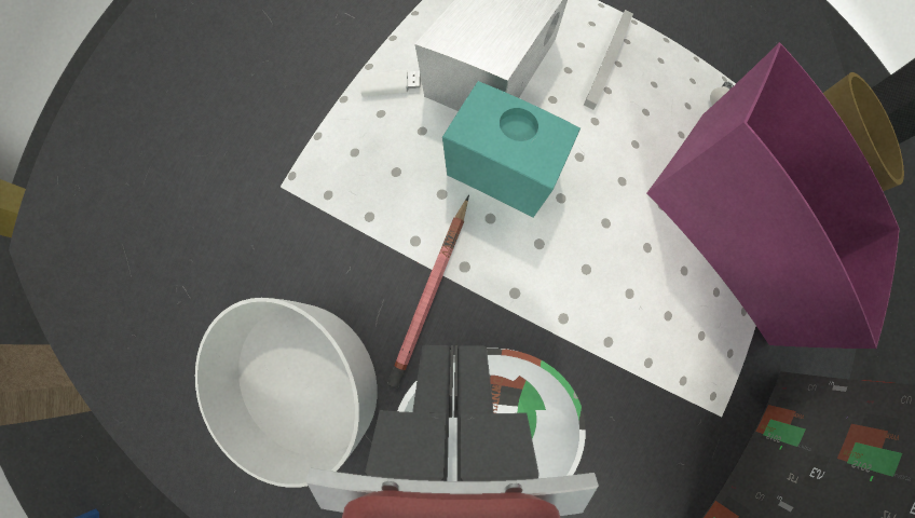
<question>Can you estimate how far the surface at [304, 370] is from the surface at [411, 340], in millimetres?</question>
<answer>74</answer>
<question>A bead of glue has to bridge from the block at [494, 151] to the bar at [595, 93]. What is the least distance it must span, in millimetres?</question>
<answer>57</answer>
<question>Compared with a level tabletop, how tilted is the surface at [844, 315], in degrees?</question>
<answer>90</answer>
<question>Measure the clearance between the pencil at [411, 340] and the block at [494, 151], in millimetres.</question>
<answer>7</answer>
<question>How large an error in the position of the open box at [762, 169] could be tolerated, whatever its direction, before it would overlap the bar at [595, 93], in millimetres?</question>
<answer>67</answer>
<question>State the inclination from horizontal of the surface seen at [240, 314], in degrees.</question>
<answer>89</answer>
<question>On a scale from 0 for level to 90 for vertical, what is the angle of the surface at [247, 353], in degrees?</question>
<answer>1</answer>
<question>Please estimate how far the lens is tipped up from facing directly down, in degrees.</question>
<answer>9</answer>
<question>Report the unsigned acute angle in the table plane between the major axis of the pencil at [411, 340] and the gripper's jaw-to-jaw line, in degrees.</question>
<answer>70</answer>
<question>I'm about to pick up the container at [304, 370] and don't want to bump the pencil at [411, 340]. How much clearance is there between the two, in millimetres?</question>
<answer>8</answer>
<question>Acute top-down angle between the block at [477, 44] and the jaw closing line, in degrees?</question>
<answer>62</answer>
